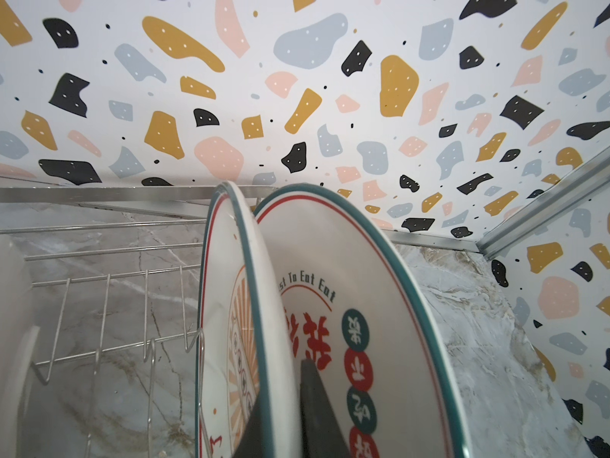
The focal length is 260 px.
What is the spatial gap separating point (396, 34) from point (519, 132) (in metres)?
0.214

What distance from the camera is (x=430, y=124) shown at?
30.7 cm

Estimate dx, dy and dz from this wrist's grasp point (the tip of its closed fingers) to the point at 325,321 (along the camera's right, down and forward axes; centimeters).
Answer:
(1.7, -0.4, 4.1)

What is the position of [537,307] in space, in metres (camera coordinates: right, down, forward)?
(0.382, 0.121, 0.444)

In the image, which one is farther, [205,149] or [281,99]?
[205,149]

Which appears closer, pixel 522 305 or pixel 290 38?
pixel 290 38

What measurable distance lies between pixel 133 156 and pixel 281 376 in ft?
1.043

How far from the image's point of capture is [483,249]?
507 mm

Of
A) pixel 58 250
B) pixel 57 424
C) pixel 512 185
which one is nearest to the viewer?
pixel 57 424

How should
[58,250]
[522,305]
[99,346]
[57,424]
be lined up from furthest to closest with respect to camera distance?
[522,305] → [58,250] → [99,346] → [57,424]

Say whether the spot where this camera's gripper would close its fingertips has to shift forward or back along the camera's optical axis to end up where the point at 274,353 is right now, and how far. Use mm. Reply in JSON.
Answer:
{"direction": "back", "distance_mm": 28}

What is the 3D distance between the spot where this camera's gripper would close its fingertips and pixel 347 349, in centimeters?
3.9

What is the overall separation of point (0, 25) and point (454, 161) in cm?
47.4

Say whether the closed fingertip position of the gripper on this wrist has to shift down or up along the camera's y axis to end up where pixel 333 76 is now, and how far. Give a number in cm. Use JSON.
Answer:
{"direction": "up", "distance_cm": 18.9}

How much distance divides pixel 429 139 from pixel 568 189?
0.252 meters

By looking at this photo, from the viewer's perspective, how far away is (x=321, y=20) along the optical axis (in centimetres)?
21.6

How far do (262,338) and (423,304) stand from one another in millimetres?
53

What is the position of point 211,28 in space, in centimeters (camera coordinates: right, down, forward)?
(-7.9, -15.7, 20.9)

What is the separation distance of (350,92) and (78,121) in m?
0.281

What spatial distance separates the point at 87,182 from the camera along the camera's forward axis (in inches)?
11.98

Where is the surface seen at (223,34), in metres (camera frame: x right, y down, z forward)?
(-0.070, -0.155, 0.213)

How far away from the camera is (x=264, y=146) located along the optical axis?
30.2 cm

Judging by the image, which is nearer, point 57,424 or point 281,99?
point 57,424

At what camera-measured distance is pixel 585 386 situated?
15.06 inches

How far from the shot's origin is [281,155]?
313 mm

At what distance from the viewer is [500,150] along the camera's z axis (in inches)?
13.75

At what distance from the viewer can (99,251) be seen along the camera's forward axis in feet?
0.830
